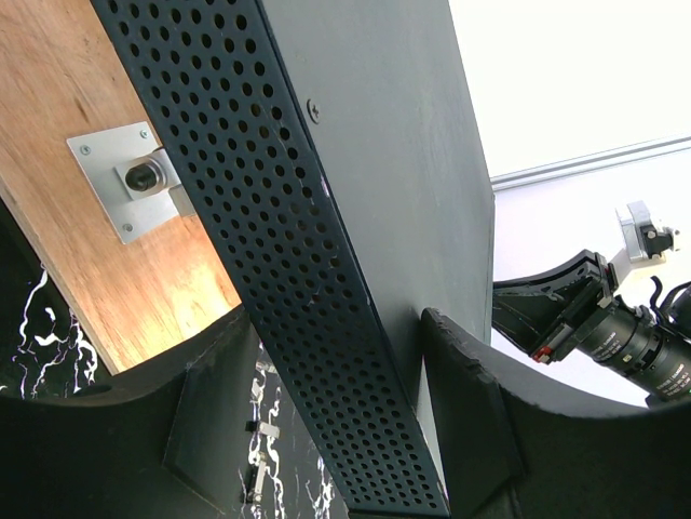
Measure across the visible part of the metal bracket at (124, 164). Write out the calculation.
True size ≈ 9.9 cm
Edges: (108, 130), (155, 226)
Size in the image = sqrt((155 - 108)^2 + (226 - 130)^2) = 107 px
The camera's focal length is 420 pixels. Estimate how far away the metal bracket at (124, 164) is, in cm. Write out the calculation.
Distance from the camera = focal length * true size / size in the image = 420 * 9.9 / 107 = 38.9 cm
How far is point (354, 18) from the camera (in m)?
0.14
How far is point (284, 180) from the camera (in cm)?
10.4
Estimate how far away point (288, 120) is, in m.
0.10
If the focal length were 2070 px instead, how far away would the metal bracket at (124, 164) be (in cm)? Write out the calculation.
Distance from the camera = focal length * true size / size in the image = 2070 * 9.9 / 107 = 191.5 cm
